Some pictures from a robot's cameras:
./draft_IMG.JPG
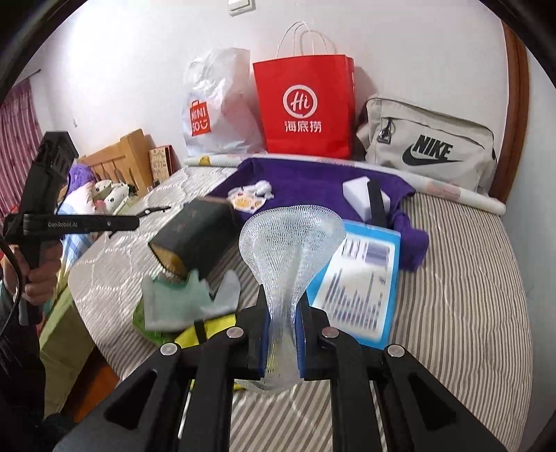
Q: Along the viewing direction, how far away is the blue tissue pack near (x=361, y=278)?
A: 19 centimetres
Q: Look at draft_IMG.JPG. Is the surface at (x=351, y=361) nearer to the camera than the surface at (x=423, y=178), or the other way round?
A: the surface at (x=351, y=361)
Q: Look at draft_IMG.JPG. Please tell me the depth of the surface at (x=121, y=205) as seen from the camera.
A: 99 centimetres
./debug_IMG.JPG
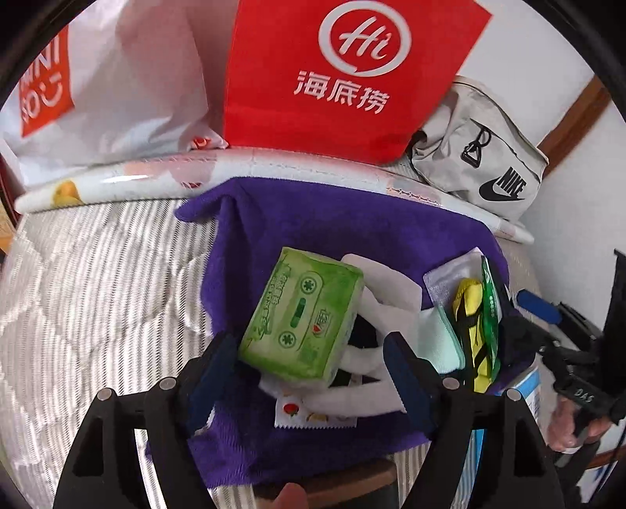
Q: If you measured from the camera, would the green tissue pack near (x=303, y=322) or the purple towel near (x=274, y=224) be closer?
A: the green tissue pack
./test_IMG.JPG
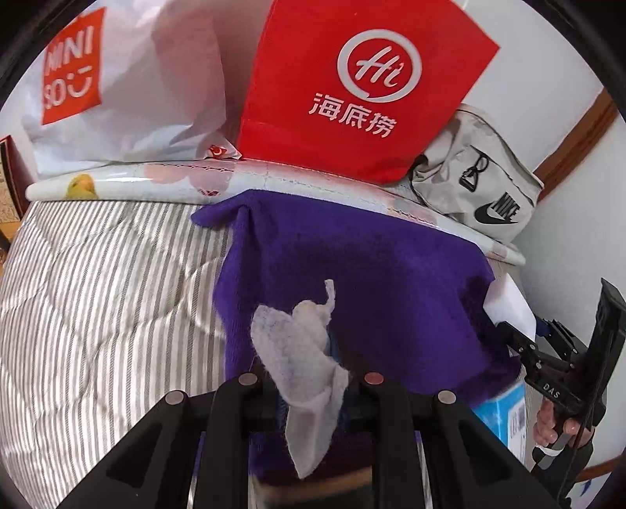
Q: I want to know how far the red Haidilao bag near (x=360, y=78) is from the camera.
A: 17 centimetres
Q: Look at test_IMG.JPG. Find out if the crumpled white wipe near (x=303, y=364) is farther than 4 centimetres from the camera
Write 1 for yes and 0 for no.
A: 1
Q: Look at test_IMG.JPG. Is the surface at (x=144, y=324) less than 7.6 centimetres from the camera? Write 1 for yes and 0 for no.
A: 0
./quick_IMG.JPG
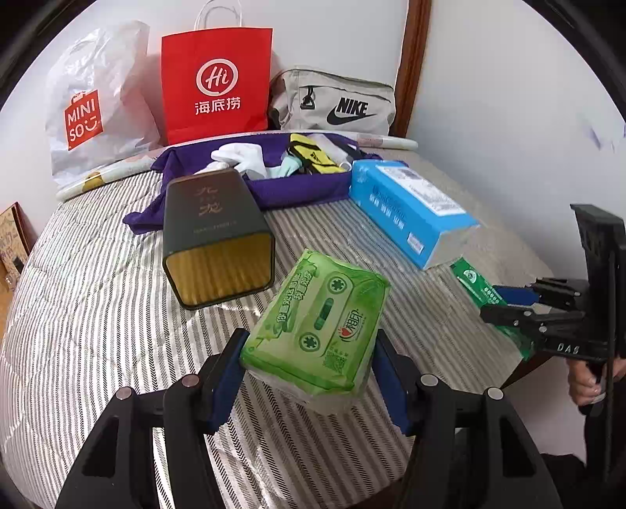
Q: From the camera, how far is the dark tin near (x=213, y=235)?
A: 15 centimetres
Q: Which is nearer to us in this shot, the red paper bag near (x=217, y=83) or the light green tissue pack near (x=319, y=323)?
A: the light green tissue pack
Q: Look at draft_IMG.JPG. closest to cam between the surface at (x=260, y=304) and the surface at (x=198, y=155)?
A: the surface at (x=260, y=304)
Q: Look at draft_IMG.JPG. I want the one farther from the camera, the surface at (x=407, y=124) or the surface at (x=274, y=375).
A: the surface at (x=407, y=124)
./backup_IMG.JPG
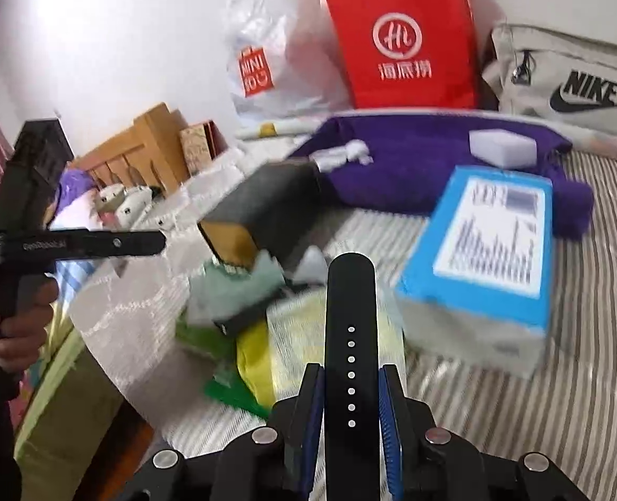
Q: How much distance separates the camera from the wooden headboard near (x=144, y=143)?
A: 103 centimetres
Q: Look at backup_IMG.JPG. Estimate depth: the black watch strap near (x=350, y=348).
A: 12 centimetres
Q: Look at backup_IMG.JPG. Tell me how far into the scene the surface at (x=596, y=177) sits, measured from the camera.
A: 28 centimetres
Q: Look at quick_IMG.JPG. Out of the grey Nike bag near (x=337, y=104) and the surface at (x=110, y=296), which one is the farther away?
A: the grey Nike bag near (x=337, y=104)
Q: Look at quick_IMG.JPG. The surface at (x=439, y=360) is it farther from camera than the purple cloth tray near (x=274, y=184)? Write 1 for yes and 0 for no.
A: 0
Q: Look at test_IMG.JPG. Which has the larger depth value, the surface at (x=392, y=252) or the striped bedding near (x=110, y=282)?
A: the surface at (x=392, y=252)
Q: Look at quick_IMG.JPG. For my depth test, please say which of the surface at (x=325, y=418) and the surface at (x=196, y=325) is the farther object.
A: the surface at (x=196, y=325)
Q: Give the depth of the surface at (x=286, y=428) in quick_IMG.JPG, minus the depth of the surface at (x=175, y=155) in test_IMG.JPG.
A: -5 centimetres
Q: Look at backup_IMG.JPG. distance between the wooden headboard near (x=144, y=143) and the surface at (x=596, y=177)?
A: 125 centimetres
